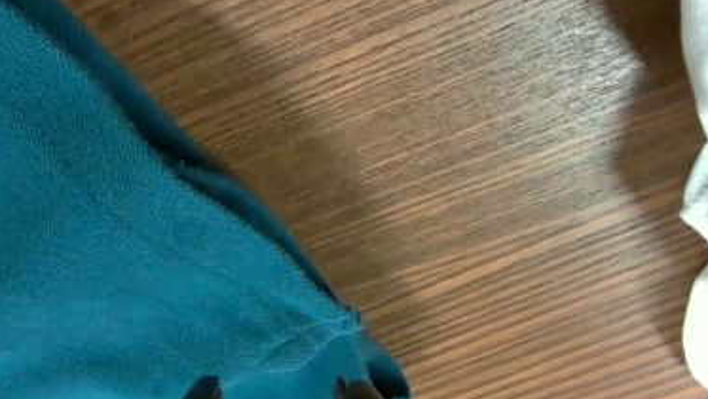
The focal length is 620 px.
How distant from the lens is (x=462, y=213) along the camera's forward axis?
18.5 centimetres

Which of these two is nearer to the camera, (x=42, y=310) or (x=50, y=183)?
(x=50, y=183)

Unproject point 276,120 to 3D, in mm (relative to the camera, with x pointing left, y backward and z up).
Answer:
(20, -157, 20)

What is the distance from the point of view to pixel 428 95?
0.524ft

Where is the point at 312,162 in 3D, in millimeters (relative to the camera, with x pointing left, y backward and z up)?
(12, -166, 10)

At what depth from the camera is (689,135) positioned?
18.2cm

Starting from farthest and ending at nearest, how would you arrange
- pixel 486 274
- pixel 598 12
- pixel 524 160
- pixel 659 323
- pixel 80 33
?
pixel 659 323, pixel 486 274, pixel 524 160, pixel 598 12, pixel 80 33

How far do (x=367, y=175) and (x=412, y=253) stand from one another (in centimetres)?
3.4

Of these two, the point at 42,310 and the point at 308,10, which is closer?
the point at 308,10

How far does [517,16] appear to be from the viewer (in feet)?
0.497

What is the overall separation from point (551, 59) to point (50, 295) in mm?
145

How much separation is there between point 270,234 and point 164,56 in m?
0.053

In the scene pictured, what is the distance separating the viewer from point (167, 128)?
14.9 centimetres

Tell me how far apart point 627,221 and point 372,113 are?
0.092 meters

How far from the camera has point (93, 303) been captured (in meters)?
0.163

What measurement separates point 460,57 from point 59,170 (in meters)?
0.100

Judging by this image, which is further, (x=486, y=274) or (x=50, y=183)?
(x=486, y=274)

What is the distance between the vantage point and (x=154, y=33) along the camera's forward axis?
0.453 ft

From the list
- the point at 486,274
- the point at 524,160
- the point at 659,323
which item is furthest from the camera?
the point at 659,323

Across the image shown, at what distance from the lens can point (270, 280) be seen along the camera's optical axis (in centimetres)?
16.9

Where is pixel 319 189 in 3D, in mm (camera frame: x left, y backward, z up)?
(10, -171, 3)

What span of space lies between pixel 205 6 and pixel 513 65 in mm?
78

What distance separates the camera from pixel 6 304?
0.519ft
